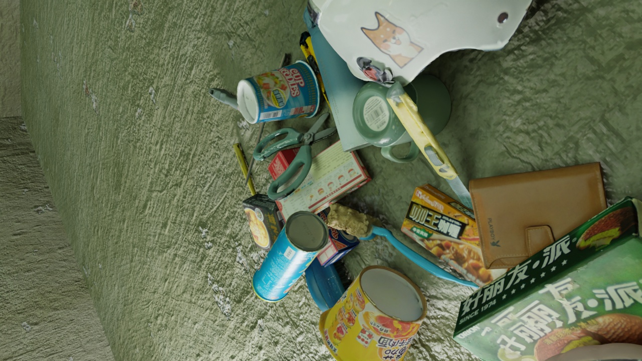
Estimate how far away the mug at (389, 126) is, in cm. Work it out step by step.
Edges: (352, 116), (450, 116)
Real size parallel to the image plane ≈ 12.4 cm
Size in pixels = 450 − 352 = 98 px
Focal length ≈ 460 px
Depth = focal length × real size ÷ size in pixels = 460 × 12.4 ÷ 98 = 58.2 cm
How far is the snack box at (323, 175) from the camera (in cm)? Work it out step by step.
Edges: (278, 208), (358, 158)
Real size parallel to the image plane ≈ 15.1 cm
Size in pixels = √((358 − 278)² + (208 − 158)²) = 94 px
Depth = focal length × real size ÷ size in pixels = 460 × 15.1 ÷ 94 = 73.9 cm
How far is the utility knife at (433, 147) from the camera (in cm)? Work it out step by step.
Edges: (391, 85), (469, 208)
Real size parallel to the image plane ≈ 17.1 cm
Size in pixels = √((469 − 391)² + (208 − 85)²) = 146 px
Depth = focal length × real size ÷ size in pixels = 460 × 17.1 ÷ 146 = 53.9 cm
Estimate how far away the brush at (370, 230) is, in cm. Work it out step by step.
Edges: (326, 214), (477, 285)
Real size parallel to the image plane ≈ 24.1 cm
Size in pixels = √((477 − 326)² + (285 − 214)²) = 167 px
Depth = focal length × real size ÷ size in pixels = 460 × 24.1 ÷ 167 = 66.4 cm
